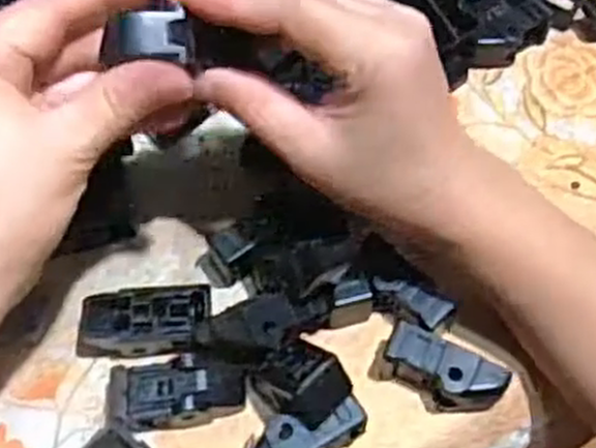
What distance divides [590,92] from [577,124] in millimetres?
23

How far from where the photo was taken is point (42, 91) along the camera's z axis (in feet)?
0.977

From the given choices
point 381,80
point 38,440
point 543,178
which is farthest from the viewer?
point 543,178

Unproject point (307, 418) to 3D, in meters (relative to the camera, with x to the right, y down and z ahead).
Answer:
(0.005, 0.070, 0.314)

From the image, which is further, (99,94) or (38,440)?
(38,440)

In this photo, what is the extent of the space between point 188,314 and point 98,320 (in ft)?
0.114

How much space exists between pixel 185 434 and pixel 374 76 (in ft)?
0.527

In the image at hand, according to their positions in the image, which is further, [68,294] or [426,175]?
[68,294]

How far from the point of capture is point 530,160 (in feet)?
1.279

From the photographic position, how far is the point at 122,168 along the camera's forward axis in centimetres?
39.0

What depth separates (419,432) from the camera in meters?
0.333

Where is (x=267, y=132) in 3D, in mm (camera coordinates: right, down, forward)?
(-11, -33, 293)

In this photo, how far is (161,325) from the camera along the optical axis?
34.4 centimetres

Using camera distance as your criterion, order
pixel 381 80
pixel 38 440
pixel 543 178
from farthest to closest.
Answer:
pixel 543 178 > pixel 38 440 > pixel 381 80

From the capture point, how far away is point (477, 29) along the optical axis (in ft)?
1.318

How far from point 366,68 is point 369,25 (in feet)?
0.049

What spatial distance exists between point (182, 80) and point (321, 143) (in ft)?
0.174

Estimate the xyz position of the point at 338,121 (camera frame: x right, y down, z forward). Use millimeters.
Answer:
(14, -36, 285)

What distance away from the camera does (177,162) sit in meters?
0.394

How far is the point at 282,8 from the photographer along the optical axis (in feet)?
0.872

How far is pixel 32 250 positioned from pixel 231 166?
133 millimetres

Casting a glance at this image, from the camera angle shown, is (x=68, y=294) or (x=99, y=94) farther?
(x=68, y=294)

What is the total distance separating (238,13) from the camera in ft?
0.883
